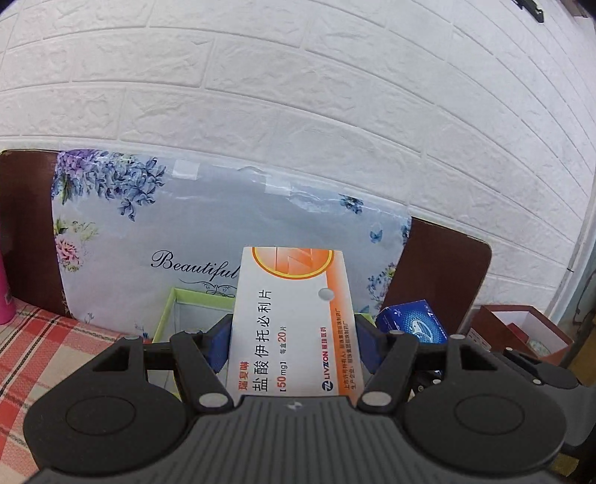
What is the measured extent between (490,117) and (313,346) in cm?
44.7

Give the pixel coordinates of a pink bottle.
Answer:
(5, 298)

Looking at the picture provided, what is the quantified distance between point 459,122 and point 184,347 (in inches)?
16.80

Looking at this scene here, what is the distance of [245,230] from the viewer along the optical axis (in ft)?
1.036

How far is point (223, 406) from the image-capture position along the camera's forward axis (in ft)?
0.184

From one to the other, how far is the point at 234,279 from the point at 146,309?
0.137 meters

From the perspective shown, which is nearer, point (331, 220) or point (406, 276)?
point (331, 220)

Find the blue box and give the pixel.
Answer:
(413,322)

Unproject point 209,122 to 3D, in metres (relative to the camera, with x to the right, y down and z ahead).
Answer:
(-0.097, -0.148, 0.283)

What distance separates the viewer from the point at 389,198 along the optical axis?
0.354 metres

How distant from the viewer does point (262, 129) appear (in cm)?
29.5

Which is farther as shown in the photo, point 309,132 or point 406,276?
point 406,276

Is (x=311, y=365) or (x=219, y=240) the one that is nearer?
(x=311, y=365)

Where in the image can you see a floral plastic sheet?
[205,223]

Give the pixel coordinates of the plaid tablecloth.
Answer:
[56, 353]

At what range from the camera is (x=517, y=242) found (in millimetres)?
432

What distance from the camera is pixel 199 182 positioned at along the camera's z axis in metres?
0.286

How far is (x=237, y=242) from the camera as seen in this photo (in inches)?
12.59

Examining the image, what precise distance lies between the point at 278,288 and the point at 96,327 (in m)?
0.358

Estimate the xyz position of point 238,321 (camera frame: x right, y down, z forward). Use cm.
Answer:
(-2.7, 3.4, 13.1)

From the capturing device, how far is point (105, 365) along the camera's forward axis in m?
0.068

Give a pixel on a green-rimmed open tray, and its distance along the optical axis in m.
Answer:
[197,296], 0.336 m
